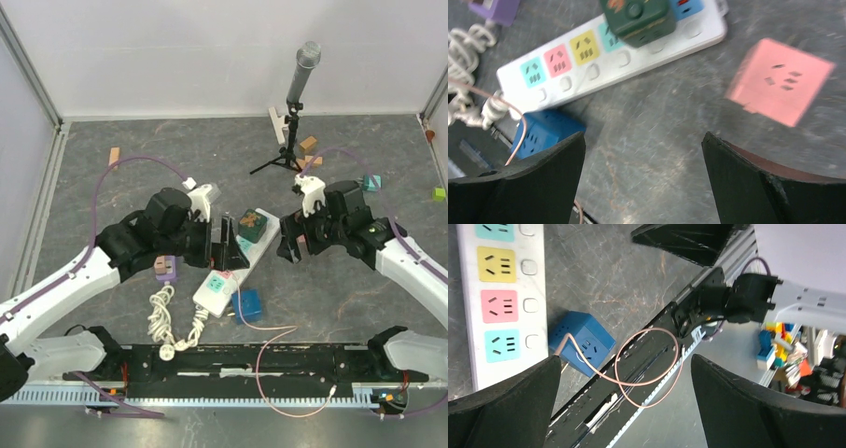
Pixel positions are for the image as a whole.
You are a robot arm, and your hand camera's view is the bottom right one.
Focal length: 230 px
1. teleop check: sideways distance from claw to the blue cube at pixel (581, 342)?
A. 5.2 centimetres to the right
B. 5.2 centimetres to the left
B. 5.2 centimetres to the left
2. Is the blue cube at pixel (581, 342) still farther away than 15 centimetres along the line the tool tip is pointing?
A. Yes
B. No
B. No
